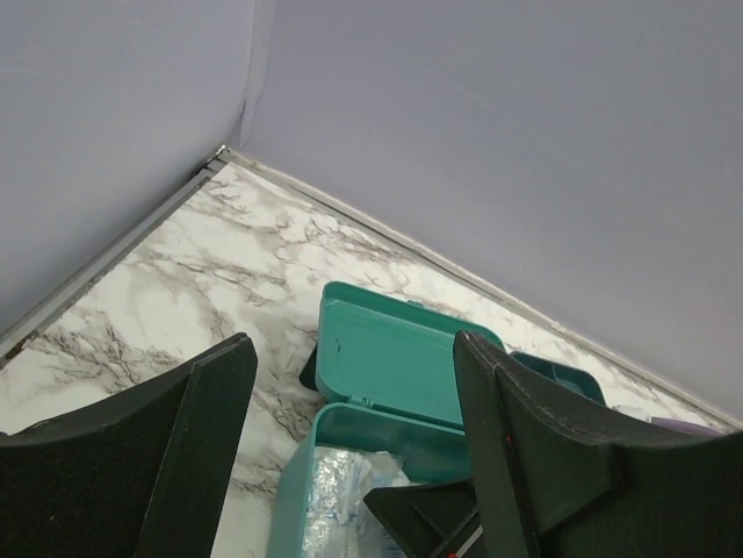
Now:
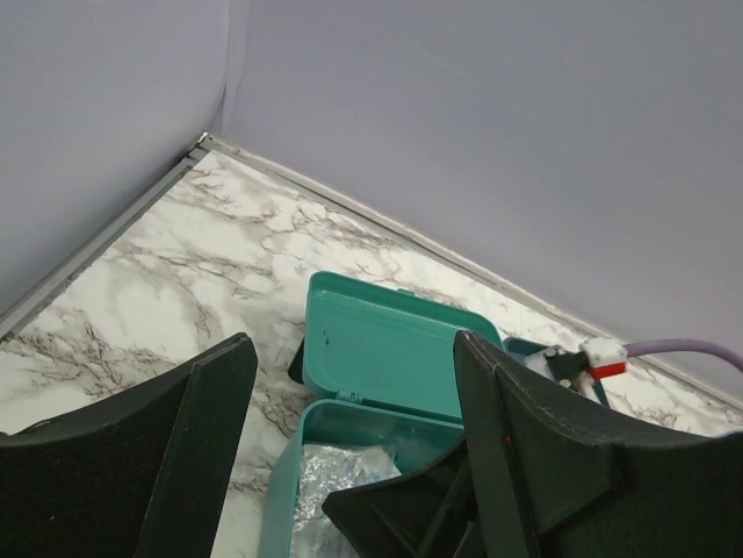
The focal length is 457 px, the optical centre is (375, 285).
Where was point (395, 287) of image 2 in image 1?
[404, 299]
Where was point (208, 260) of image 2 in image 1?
[224, 268]
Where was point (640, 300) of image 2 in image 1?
[643, 319]
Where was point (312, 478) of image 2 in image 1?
[322, 480]
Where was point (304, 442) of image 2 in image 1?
[316, 444]
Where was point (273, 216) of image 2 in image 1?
[287, 227]
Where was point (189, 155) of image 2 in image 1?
[208, 166]
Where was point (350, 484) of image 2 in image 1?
[357, 486]
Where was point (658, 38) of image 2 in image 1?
[663, 68]
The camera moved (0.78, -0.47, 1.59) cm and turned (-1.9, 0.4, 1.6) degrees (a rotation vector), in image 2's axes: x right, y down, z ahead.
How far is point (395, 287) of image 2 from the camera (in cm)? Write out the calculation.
Match in image 1: (404, 299)
Lens distortion: small
Without the rotation = (404, 299) rotated by (1.9, -0.4, -1.6) degrees = (401, 283)
Disparity in x = 401 − 395 = 6 px, too small to triangulate
Depth by eye ≈ 61.5 cm
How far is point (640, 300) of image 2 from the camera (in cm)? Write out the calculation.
Match in image 1: (643, 319)
Lens distortion: small
Without the rotation = (643, 319) rotated by (1.9, -0.4, -1.6) degrees = (639, 296)
Disparity in y = 296 − 300 = -4 px, too small to triangulate
Depth by eye ≈ 69.4 cm
